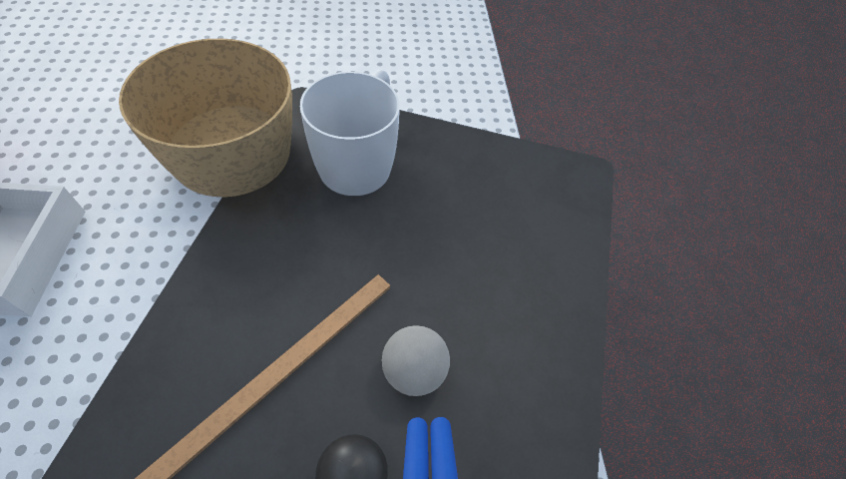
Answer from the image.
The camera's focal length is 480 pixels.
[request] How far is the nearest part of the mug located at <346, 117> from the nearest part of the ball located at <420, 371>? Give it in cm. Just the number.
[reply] 12.7
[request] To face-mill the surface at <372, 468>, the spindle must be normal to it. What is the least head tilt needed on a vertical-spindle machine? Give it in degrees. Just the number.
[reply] 37
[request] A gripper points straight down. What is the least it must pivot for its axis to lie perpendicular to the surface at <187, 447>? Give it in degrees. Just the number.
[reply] 0
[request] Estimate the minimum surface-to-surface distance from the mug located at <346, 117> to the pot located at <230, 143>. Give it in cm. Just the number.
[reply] 1.0
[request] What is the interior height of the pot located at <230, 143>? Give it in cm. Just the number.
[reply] 6.1
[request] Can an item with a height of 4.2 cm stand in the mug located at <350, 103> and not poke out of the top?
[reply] Yes
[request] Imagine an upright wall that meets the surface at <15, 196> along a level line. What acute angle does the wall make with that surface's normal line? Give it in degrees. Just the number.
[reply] 90
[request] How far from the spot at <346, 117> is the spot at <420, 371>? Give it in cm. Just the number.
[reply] 23.0
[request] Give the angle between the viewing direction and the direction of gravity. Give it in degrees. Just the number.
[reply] 33
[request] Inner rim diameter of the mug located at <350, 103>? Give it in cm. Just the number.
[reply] 6.9
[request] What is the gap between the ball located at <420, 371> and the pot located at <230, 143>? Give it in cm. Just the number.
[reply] 16.7
